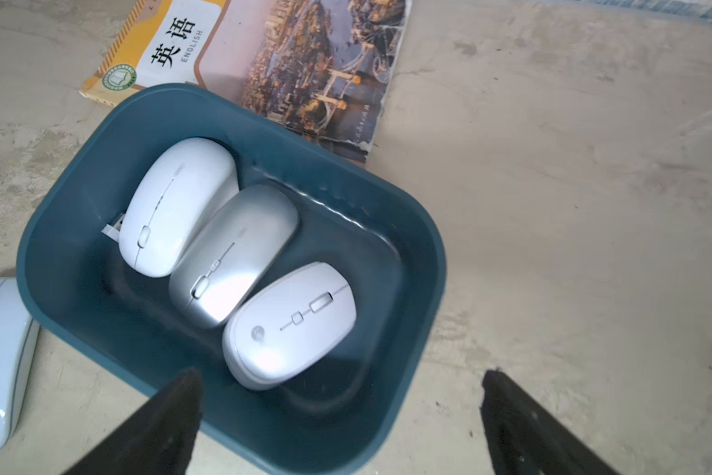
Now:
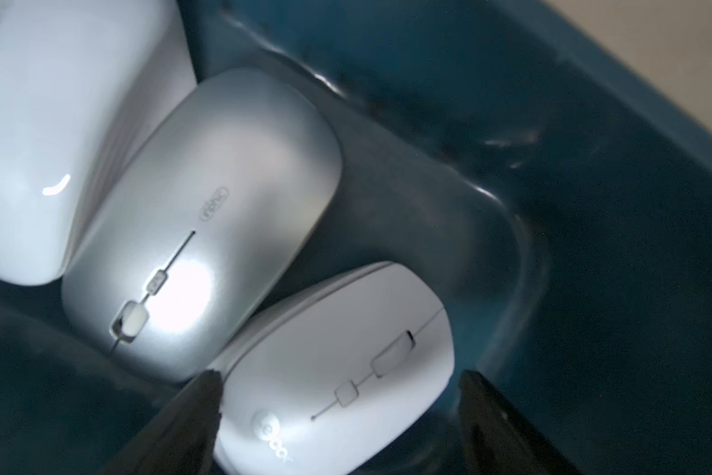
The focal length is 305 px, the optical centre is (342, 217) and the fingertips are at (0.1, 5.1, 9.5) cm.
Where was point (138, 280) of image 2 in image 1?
[208, 265]
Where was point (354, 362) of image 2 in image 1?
[300, 304]
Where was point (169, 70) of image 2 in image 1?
[229, 186]
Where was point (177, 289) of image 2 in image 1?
[222, 269]
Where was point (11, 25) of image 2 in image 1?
[182, 173]
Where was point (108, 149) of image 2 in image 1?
[203, 216]
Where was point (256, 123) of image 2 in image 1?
[261, 204]
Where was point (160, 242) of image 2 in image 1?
[218, 252]
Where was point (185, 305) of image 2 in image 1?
[225, 278]
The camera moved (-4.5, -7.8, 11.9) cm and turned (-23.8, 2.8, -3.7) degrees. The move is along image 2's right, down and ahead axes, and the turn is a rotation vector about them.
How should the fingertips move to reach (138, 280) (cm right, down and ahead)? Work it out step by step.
In image 1: (208, 265)
Lens distortion: small
With the camera's turn undone = (208, 265) rotated by (23.8, -2.8, 3.7) degrees = (187, 126)
Disparity in y = 126 - 280 = -154 px
Pixels from centre = 126 - 217 = -91 px
Depth = (focal length * move down - pixels from centre * move ahead) / disparity = (305 * (-7.8) - (-91) * 11.9) / (-154) = (-2379 - (-1082.9)) / (-154) = -1296.1 / (-154) = 8.4 cm
Right of the camera = (x - centre x) * depth / focal length = (138 - 342) * 8.4 / 305 = -5.6 cm
Down from the camera = (y - centre y) * depth / focal length = (280 - 217) * 8.4 / 305 = 1.7 cm
From the fingertips = (right, down, depth) - fingertips = (-5.6, 1.7, 8.4) - (0.1, 5.1, 9.5) = (-5.7, -3.4, -1.1) cm
Between the fingers? no
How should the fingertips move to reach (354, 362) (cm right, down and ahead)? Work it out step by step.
In image 1: (300, 304)
Lens distortion: small
With the camera's turn undone = (300, 304) rotated by (23.8, -2.8, 3.7) degrees = (285, 172)
Disparity in y = 172 - 362 = -190 px
Pixels from centre = 172 - 217 = -45 px
Depth = (focal length * move down - pixels from centre * move ahead) / disparity = (305 * (-7.8) - (-45) * 11.9) / (-190) = (-2379 - (-535.5)) / (-190) = -1843.5 / (-190) = 9.7 cm
Right of the camera: about 0.4 cm
Down from the camera: about 4.3 cm
From the fingertips = (right, down, depth) - fingertips = (0.4, 4.3, 9.7) - (0.1, 5.1, 9.5) = (0.3, -0.8, 0.2) cm
Between the fingers? yes
